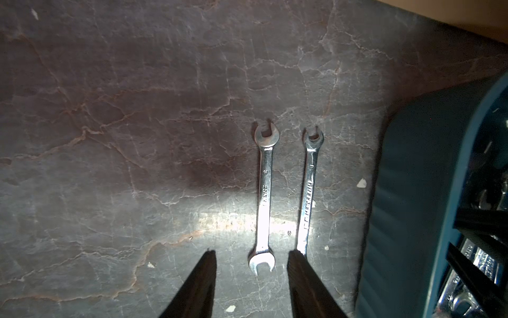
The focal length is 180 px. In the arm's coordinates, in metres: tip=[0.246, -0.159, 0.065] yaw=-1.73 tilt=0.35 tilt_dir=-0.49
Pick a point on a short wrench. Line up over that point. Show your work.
Short wrench: pixel (265, 198)
Where the gripper would land: (244, 211)
Error right in the image: about 0.016 m
Error up in the image: about 0.012 m
Image right, in the arm's axes = (cos(yaw), sin(yaw)) = (cos(-1.73), sin(-1.73)) = (-0.159, -0.987)
Image up, in the arm's axes = (-sin(yaw), cos(yaw)) = (0.987, -0.159)
Move = error right * image right + error up * image up = 0.016 * (-0.159, -0.987) + 0.012 * (0.987, -0.159) = (0.009, -0.018) m
New position = tip + move = (0.246, -0.159) + (0.009, -0.018) = (0.255, -0.177) m
Distance to move = sqrt(0.009^2 + (-0.018)^2) = 0.02012 m
Lined up to begin with (within 0.02 m)? 0.02012 >= 0.02, so no
